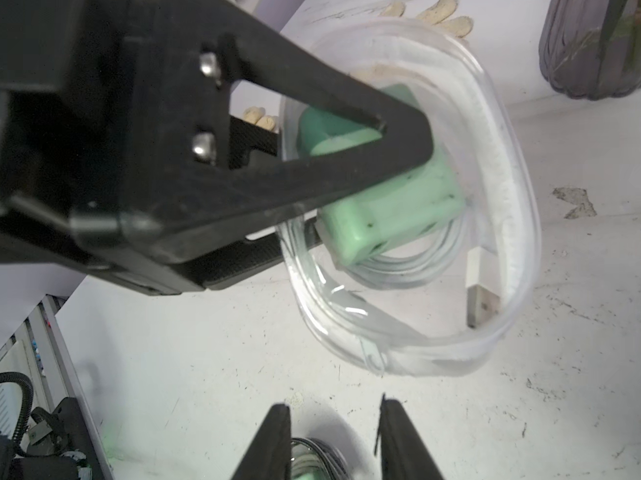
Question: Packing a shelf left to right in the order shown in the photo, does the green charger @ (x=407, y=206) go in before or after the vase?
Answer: before

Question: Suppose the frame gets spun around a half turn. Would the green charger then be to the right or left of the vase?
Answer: right

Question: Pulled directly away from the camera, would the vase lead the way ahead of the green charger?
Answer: yes

